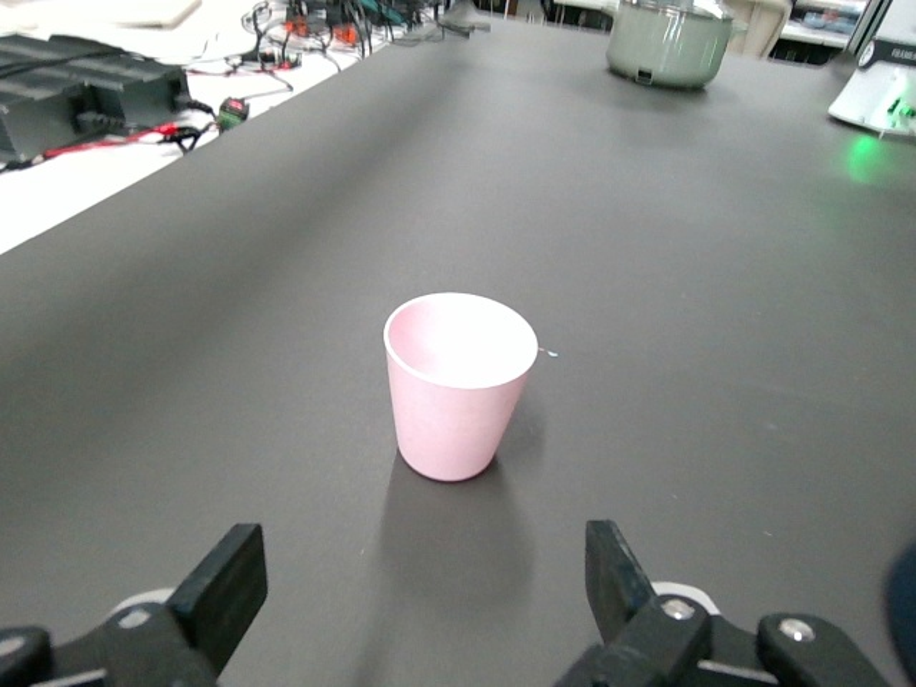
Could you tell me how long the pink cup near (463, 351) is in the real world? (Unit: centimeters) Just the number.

9.9

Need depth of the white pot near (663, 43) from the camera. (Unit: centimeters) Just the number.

110.4

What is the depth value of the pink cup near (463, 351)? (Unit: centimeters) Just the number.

31.5

